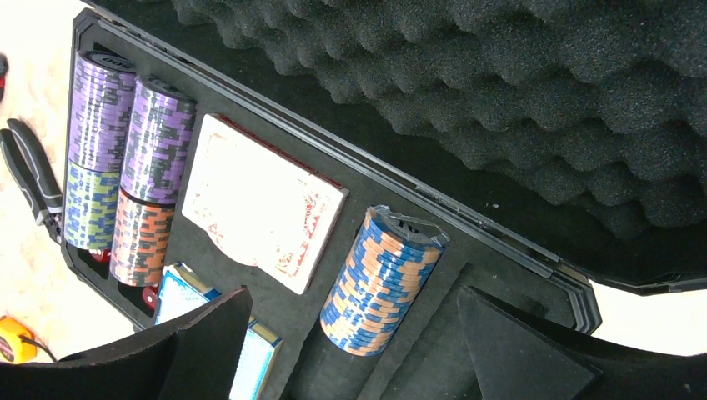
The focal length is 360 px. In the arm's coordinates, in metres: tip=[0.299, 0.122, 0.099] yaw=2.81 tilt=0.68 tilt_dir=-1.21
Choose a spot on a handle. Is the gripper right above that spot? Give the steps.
Handle: pixel (27, 141)
Where the gripper would land: (373, 275)
Offset right in the image ≈ -0.395 m
Offset up in the image ≈ 0.048 m
Image right, in the arm's axes = (cos(yaw), sin(yaw)) = (cos(2.81), sin(2.81)) = (-0.946, 0.326)
Image up, in the arm's axes = (-sin(yaw), cos(yaw)) = (-0.326, -0.946)
Move = offset right × image right + offset up × image up = -0.395 × (-0.946, 0.326) + 0.048 × (-0.326, -0.946) = (0.358, -0.174) m
New position = tip + move = (0.299, 0.122) + (0.358, -0.174) = (0.657, -0.052) m
Distance to move = √(0.358² + (-0.174)²) = 0.398 m
Lined up (within 0.02 m)? 0.398 ≥ 0.02, so no
